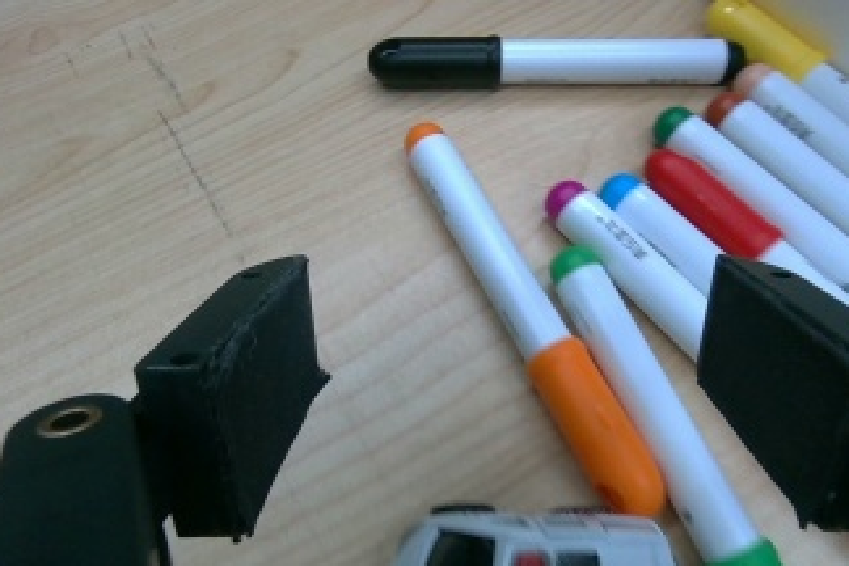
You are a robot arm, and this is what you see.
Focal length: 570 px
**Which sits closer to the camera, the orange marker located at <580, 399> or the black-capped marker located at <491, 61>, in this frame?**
orange marker

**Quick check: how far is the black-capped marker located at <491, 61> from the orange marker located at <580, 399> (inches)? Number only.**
4.9

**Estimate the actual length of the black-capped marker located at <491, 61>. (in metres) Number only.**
0.133

